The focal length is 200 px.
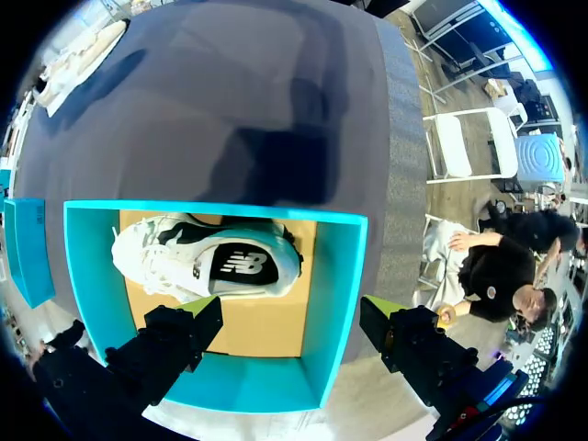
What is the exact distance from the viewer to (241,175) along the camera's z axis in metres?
0.283

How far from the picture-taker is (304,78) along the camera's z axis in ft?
0.920

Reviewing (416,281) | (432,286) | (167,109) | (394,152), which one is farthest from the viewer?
(432,286)

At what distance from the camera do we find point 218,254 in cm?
24.1

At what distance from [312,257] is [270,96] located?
28.2 centimetres

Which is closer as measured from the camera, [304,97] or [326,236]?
[326,236]

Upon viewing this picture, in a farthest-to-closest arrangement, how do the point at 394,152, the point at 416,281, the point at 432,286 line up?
1. the point at 432,286
2. the point at 416,281
3. the point at 394,152

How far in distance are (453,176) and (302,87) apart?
39.71 inches

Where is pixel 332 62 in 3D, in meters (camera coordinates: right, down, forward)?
(0.079, -0.326, 0.284)

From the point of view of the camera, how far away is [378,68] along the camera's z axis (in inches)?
11.85

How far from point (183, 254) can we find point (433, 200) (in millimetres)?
1638

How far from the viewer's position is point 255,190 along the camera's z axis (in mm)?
289

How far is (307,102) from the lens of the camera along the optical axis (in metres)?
0.287

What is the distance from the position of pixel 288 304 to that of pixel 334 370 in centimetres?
14.4

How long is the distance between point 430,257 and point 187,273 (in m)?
1.043

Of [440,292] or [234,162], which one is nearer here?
[234,162]

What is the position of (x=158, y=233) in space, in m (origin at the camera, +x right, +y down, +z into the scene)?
(-0.175, 0.012, 0.211)

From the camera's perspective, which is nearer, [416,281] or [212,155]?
[212,155]

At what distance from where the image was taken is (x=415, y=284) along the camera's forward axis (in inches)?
14.34

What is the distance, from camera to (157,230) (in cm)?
21.4

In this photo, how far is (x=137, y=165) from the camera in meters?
0.248

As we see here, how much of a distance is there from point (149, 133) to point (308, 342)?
46.3cm

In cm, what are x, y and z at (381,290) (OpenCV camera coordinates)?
(18.0, 13.3, 34.9)
